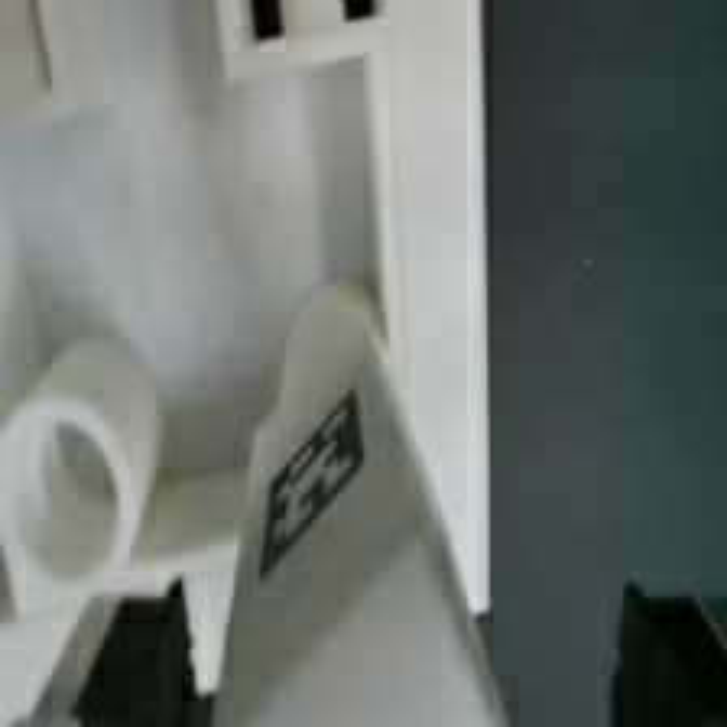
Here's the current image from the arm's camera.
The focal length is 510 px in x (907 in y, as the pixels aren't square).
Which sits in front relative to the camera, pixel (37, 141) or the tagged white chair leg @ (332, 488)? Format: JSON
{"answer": "tagged white chair leg @ (332, 488)"}
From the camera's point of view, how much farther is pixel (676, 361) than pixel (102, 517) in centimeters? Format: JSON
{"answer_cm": 2.5}
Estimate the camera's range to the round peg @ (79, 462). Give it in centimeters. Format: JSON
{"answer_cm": 15.1}
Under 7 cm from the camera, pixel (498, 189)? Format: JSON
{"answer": false}
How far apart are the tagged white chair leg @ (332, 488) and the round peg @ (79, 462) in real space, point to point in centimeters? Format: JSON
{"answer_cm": 10.3}
